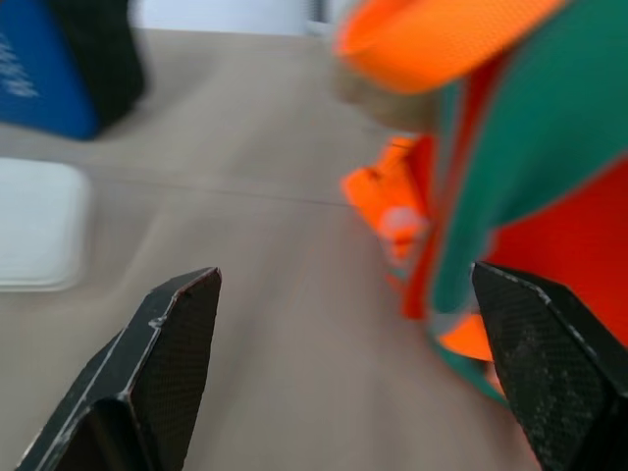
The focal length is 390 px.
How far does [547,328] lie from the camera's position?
0.233ft

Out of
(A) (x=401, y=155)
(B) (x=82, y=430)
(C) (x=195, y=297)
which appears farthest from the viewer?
(A) (x=401, y=155)

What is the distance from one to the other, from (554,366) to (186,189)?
312 millimetres

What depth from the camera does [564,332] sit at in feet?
0.22

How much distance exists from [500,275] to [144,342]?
0.248 ft

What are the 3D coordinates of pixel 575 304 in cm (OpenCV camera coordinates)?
(4.9, 1.3, 7.0)

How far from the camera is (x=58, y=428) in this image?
54mm

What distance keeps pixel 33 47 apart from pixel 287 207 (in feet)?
0.84

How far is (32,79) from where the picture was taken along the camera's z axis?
35.0 cm

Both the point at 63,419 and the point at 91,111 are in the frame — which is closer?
the point at 63,419

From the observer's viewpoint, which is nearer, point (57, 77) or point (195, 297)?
point (195, 297)

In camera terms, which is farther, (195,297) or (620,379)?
(195,297)

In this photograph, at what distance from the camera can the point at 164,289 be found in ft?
0.26

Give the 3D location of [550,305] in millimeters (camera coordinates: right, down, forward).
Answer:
(45, 13, 71)

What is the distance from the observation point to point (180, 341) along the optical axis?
73 mm

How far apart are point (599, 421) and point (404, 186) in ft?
0.69

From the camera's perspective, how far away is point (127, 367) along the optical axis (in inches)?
2.37

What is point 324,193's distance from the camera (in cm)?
32.8

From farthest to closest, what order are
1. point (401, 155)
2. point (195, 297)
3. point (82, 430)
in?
point (401, 155)
point (195, 297)
point (82, 430)

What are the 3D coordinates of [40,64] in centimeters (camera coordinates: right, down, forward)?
(-23.5, -15.0, 33.5)

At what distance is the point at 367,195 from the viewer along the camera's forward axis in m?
0.28

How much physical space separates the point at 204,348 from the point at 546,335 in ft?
0.23
